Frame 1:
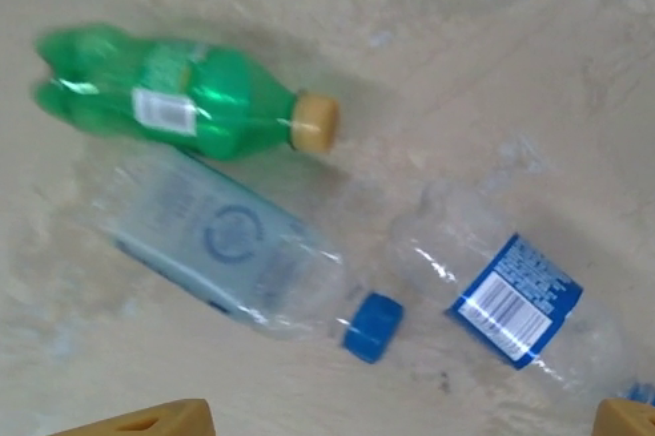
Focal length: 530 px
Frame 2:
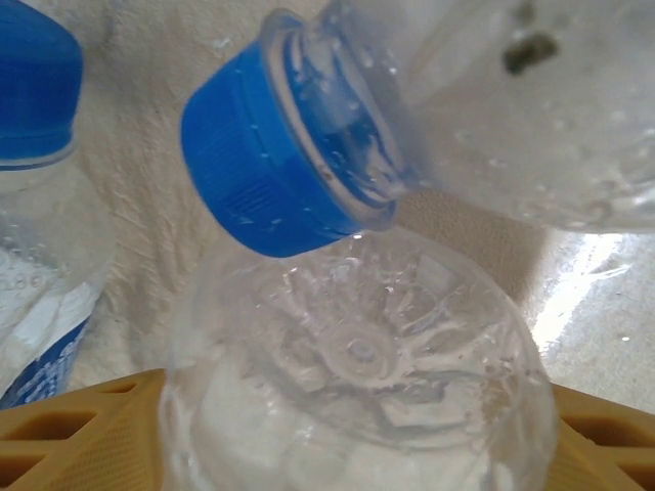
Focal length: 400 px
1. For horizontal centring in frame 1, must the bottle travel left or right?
right
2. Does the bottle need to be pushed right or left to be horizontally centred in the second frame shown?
right
